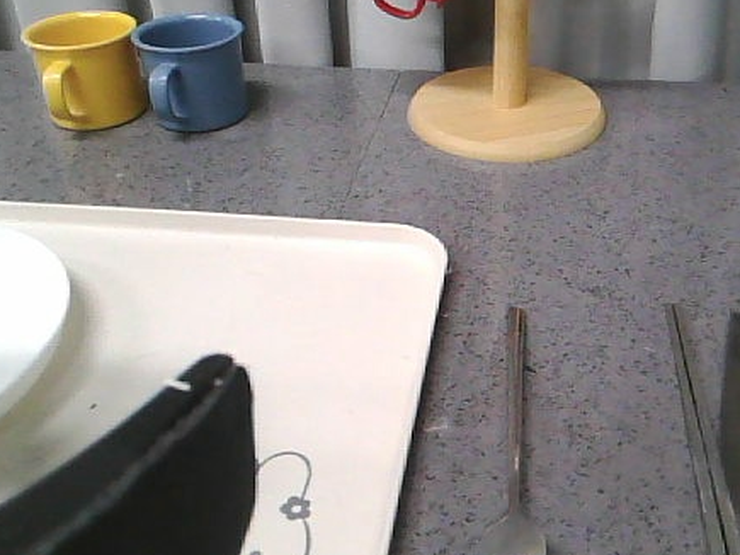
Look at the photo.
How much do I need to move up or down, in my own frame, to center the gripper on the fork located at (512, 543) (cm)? 16.9 cm down.
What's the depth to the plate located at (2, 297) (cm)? Roughly 43.5 cm.
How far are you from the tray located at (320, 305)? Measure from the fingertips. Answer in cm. Roughly 33.1 cm.
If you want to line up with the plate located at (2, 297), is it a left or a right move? Left.
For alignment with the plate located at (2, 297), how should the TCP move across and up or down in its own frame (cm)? 24.9 cm to the left, then 13.8 cm down.
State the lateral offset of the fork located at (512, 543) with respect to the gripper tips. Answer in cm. 1.0 cm to the right.
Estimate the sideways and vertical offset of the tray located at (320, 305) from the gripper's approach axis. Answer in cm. 8.6 cm to the left, then 14.3 cm down.
